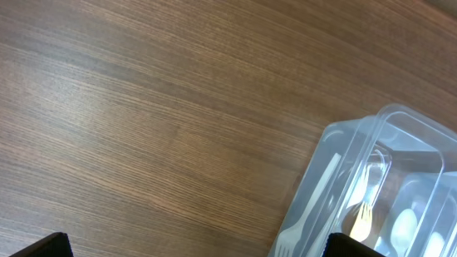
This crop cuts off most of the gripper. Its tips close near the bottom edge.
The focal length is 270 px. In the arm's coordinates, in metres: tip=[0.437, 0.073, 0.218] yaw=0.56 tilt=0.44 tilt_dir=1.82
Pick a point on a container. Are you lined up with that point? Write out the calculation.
Container: at (387, 162)
Spot straight below the gripper: (172, 172)
Gap right in the image ≈ 0.287 m
Gap up in the image ≈ 0.010 m
Image right, in the arm's axes = (cos(yaw), sin(yaw)) = (cos(0.56), sin(0.56)) = (0.847, 0.531)
Image up, in the arm's axes = (-sin(yaw), cos(yaw)) = (-0.531, 0.847)
Move = gap right × image right + gap up × image up = 0.287 × (0.847, 0.531) + 0.010 × (-0.531, 0.847) = (0.238, 0.161) m
New position = tip + move = (0.437, 0.073) + (0.238, 0.161) = (0.675, 0.234) m
Distance to move = √(0.238² + 0.161²) = 0.287 m
Lined up (within 0.02 m)? 0.287 ≥ 0.02, so no
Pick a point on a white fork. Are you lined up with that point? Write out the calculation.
White fork: at (289, 236)
Spot straight below the gripper: (172, 172)
Gap right in the image ≈ 0.151 m
Gap up in the image ≈ -0.085 m
Image right, in the arm's axes = (cos(yaw), sin(yaw)) = (cos(0.56), sin(0.56)) = (0.847, 0.531)
Image up, in the arm's axes = (-sin(yaw), cos(yaw)) = (-0.531, 0.847)
Move = gap right × image right + gap up × image up = 0.151 × (0.847, 0.531) + (-0.085) × (-0.531, 0.847) = (0.173, 0.008) m
New position = tip + move = (0.437, 0.073) + (0.173, 0.008) = (0.610, 0.081) m
Distance to move = √(0.173² + 0.008²) = 0.173 m
Lined up (within 0.02 m)? 0.173 ≥ 0.02, so no
